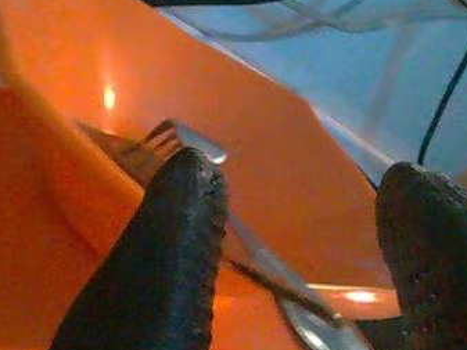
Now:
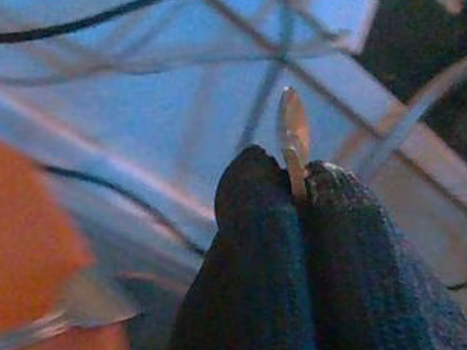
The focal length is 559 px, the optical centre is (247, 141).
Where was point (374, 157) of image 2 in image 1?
out of view
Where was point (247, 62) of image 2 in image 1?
[449, 21]
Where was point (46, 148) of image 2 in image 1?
hidden
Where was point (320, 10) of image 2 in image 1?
out of view
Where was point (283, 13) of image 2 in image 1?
out of view
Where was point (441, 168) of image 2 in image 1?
out of view
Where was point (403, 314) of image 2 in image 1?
on the gripper
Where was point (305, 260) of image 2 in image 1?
on the gripper
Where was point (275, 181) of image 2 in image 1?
on the gripper
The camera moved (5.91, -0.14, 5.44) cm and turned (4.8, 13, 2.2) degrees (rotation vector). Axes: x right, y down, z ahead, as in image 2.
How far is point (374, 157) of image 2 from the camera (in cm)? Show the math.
In image 1: out of view, so can't triangulate
Depth by eye ≈ 52.9 cm
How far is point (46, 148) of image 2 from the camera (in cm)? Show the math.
In image 1: hidden, so can't triangulate
Depth by eye ≈ 46.3 cm
